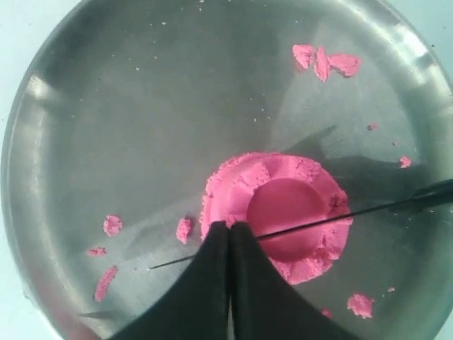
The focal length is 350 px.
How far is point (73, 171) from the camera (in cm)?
18.4
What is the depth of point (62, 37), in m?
0.18
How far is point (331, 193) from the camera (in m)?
0.17
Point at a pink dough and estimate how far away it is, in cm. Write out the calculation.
Position in the image: (359, 304)
Edges: (347, 300), (372, 310)
Apparent size = sqrt((372 - 347)^2 + (310 - 300)^2) = 27 px
Physical size ≈ 1.5 cm
Distance = focal length * physical size / apparent size = 350 * 1.5 / 27 = 19.4 cm
